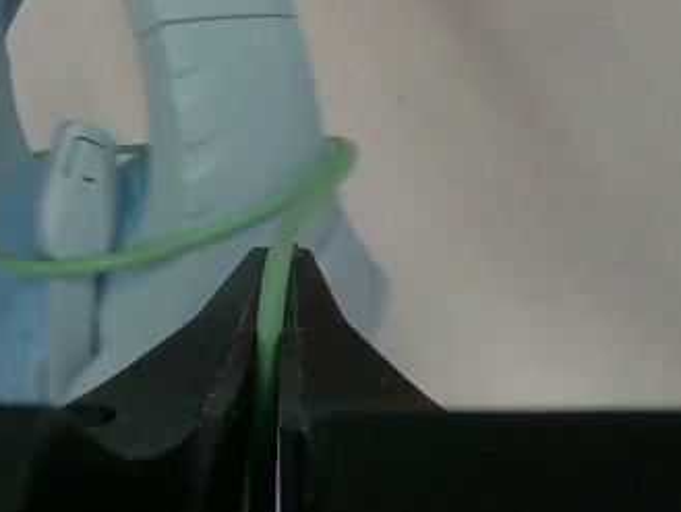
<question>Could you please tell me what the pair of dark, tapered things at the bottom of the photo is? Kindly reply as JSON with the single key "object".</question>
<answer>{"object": "gripper fingers"}</answer>
<question>At what distance from the camera does point (x=462, y=357) appear (centimeters)? Digits only.</question>
<answer>38.0</answer>
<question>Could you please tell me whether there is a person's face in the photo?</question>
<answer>No, there is no person's face in the photo.</answer>
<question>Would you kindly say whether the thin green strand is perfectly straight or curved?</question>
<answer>The green strand is curved.</answer>
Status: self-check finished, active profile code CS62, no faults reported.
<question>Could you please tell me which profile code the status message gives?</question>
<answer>Profile code CS62.</answer>
<question>Need the closer of point (x=396, y=191) and the spot at pixel (x=201, y=17) to the camera.</question>
<answer>spot at pixel (x=201, y=17)</answer>
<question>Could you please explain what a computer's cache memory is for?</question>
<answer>Cache memory keeps frequently used data close at hand so the processor can reach it faster.</answer>
<question>Could you work out the distance between the spot at pixel (x=201, y=17) and point (x=32, y=69) (centimeters)? Digits only.</question>
<answer>34.2</answer>
